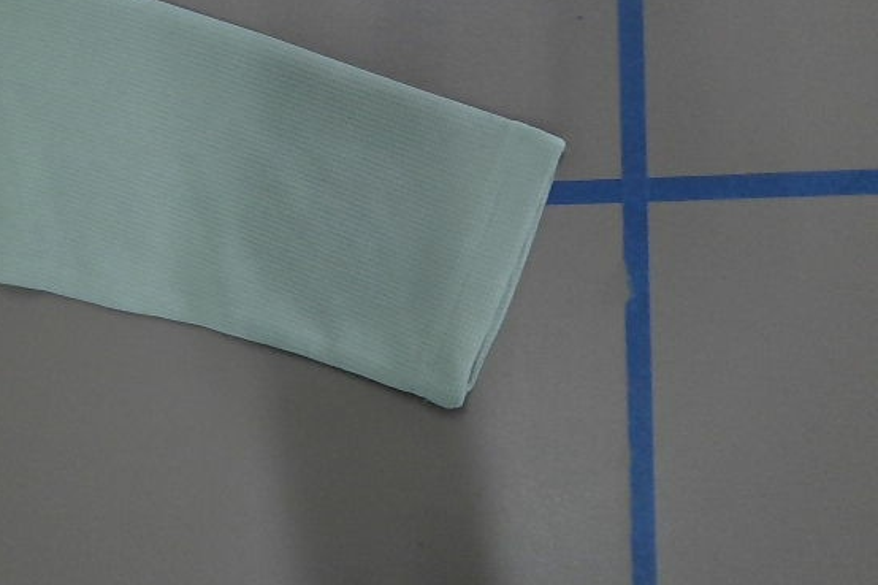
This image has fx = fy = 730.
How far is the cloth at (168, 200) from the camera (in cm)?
33.2
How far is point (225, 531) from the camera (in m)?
0.339
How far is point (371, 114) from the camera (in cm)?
31.7
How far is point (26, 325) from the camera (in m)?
0.348
